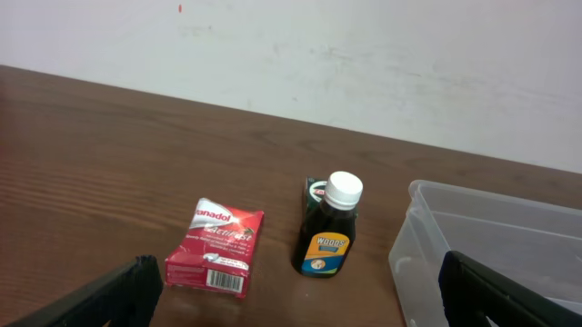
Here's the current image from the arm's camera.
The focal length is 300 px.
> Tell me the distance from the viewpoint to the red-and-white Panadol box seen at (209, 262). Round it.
25 cm.
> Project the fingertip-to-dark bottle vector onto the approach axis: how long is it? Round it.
14 cm.
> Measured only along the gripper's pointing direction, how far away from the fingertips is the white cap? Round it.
14 cm.
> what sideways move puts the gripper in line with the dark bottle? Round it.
Right by 3 cm.
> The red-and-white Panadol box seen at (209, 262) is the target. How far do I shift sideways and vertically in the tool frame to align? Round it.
Left by 7 cm, down by 11 cm.
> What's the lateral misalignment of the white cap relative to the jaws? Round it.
Right by 4 cm.
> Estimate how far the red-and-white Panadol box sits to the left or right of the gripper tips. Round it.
Left by 7 cm.
